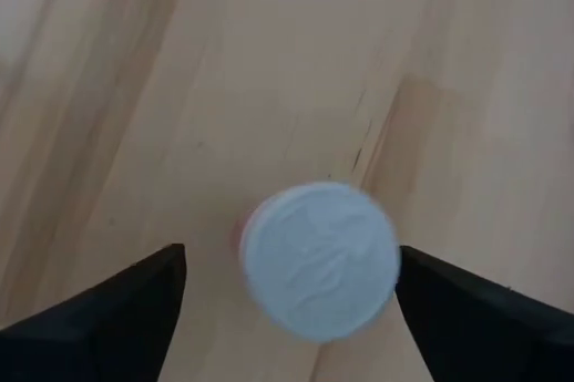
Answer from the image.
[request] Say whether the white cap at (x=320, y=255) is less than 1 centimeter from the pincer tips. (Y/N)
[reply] N.
